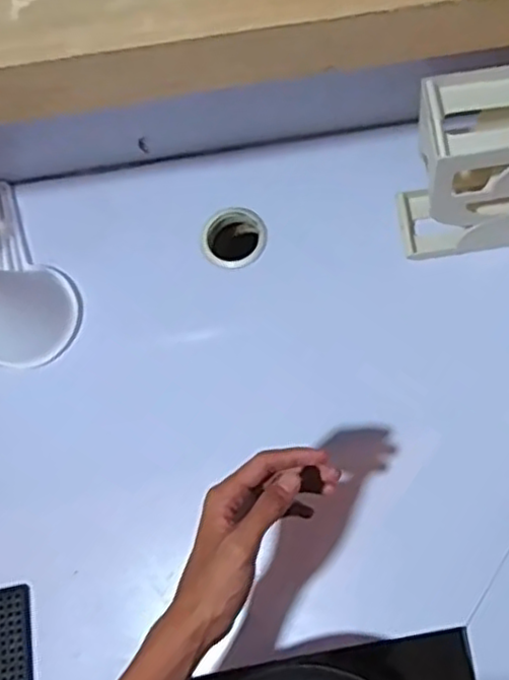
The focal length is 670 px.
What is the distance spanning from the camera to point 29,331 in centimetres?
70.9

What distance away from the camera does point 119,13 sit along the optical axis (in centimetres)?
43.9

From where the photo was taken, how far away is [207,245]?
70.7 centimetres

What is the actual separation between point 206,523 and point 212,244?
0.335 metres

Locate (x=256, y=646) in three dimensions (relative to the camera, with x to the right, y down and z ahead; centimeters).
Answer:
(0.8, 26.9, 60.4)

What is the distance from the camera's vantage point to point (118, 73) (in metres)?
0.449

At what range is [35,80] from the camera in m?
0.455

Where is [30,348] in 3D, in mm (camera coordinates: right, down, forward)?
(-203, 9, 705)

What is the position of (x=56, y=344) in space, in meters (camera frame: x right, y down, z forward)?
(-0.180, 0.005, 0.704)

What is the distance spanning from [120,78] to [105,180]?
31.1 cm

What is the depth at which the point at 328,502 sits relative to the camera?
0.616 m

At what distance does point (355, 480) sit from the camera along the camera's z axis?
615mm

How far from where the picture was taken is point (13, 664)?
64.4 cm

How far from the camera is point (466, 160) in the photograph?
1.624 ft
